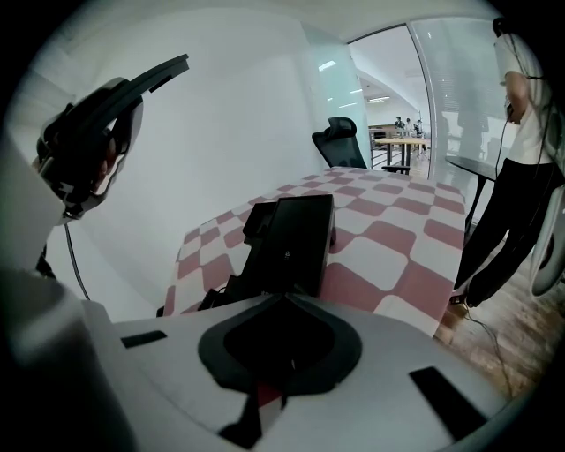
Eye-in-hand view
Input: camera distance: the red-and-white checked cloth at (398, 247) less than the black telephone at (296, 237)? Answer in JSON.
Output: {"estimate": false}
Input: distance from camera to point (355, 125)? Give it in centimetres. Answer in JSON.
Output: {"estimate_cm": 88.1}
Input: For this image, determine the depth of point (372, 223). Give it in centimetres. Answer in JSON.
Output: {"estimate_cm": 23.2}
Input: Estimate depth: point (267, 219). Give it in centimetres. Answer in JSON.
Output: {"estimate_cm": 18.6}
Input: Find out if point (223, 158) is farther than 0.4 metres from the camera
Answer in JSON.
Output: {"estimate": true}
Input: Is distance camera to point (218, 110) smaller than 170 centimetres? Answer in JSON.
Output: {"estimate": true}
